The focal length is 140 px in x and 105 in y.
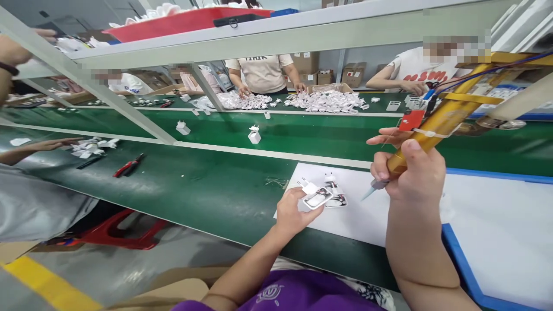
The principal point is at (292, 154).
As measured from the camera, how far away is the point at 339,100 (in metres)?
0.839

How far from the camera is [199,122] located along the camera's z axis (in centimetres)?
98.4

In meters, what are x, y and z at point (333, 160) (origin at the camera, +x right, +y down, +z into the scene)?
(0.140, 0.029, 0.483)

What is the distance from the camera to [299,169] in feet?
1.590

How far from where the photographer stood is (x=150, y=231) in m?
1.103

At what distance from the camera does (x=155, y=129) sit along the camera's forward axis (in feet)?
2.062

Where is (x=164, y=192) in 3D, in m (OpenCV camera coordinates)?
(-0.452, 0.179, 0.496)

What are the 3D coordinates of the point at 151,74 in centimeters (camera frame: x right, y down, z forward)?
(-358.8, -272.4, 356.9)

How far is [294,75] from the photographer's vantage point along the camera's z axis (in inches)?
38.55

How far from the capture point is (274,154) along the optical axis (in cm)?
59.1

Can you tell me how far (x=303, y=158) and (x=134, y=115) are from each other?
69.8cm

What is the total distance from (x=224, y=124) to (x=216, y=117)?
0.091 meters

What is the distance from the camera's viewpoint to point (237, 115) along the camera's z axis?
986 mm

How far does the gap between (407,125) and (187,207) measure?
60.0 cm

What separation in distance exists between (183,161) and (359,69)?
9.761ft

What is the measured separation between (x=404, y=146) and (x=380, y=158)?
0.056 m

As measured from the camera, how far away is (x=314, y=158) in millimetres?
518

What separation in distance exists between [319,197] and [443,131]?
21.8cm
